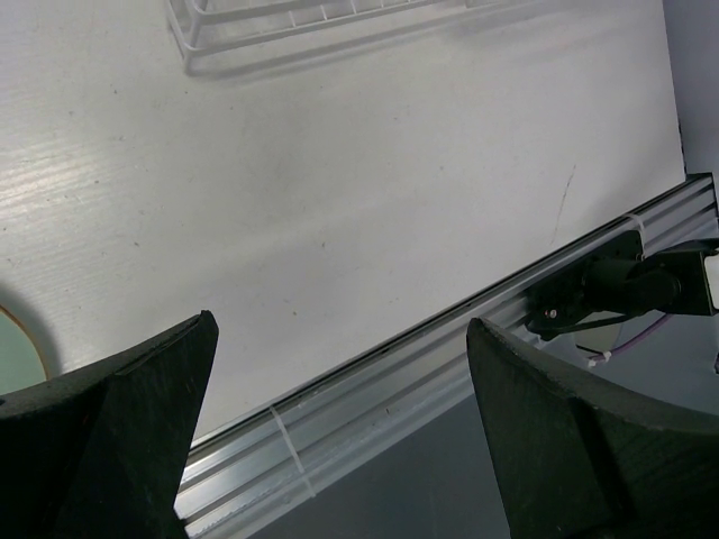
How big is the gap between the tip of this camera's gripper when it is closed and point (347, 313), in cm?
26.1

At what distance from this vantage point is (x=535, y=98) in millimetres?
483

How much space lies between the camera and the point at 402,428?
44.3 cm

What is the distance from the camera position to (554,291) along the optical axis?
19.85 inches

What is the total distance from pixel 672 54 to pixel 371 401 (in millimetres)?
605

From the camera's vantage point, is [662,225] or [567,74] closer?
[567,74]

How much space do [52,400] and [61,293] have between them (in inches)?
11.02

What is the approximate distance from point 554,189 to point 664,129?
0.223 m

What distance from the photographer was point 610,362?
0.576 m

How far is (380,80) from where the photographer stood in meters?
0.401

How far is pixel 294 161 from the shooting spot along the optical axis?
374 millimetres

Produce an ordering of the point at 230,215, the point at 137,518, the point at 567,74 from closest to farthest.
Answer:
the point at 137,518 → the point at 230,215 → the point at 567,74

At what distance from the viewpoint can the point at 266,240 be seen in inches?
14.57

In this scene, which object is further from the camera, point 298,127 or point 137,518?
point 298,127

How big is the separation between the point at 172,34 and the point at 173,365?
305mm

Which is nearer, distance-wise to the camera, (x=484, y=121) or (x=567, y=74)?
(x=484, y=121)

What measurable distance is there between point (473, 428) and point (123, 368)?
453mm

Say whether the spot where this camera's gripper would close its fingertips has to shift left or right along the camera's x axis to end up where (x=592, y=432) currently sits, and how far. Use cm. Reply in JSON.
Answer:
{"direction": "right", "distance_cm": 4.3}

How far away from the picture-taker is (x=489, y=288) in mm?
480

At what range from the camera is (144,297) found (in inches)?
13.12

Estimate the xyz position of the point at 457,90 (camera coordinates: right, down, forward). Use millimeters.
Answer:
(100, -182, 439)

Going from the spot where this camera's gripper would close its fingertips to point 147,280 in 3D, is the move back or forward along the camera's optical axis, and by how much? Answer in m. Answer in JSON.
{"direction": "forward", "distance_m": 0.184}

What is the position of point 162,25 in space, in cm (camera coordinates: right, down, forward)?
(-14.4, -18.3, 32.1)

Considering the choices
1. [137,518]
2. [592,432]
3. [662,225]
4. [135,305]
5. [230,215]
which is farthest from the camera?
[662,225]

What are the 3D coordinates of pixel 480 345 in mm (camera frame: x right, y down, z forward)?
(37, 22, 133)

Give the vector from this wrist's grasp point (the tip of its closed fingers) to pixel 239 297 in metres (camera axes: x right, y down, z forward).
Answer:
(-0.092, 0.003, 0.215)

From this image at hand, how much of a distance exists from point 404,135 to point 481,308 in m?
0.199
